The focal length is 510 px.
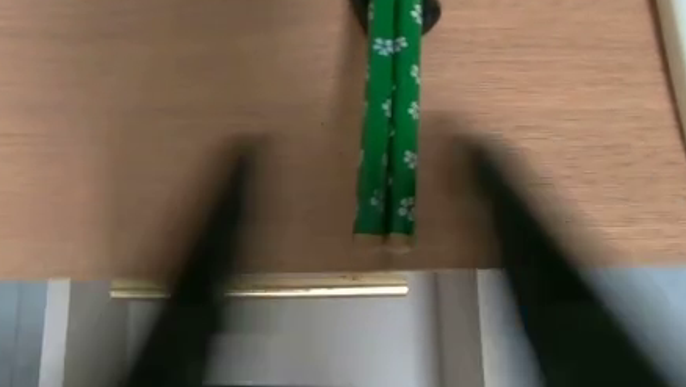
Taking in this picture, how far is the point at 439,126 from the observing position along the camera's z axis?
13.6 centimetres

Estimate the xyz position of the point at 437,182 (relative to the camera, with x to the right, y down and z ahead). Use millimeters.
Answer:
(24, -3, 133)

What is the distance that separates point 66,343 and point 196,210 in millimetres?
300

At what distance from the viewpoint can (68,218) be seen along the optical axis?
4.88 inches

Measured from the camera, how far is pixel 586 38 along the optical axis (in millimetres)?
144

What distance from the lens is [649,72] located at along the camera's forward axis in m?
0.14

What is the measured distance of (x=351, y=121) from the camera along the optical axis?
0.440 feet

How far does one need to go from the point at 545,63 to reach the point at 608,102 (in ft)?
0.07

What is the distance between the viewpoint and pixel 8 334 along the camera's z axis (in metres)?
0.79

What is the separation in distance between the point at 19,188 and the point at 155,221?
1.37 inches

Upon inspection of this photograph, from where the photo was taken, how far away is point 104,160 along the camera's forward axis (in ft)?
0.42

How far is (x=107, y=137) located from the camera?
12.8cm

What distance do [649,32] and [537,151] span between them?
0.05 meters

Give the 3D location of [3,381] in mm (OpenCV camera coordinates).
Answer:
(-530, 294, 796)

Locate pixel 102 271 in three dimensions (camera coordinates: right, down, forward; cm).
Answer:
(-5.9, 1.9, 12.4)

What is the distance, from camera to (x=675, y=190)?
0.14m

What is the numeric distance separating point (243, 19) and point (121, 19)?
33mm
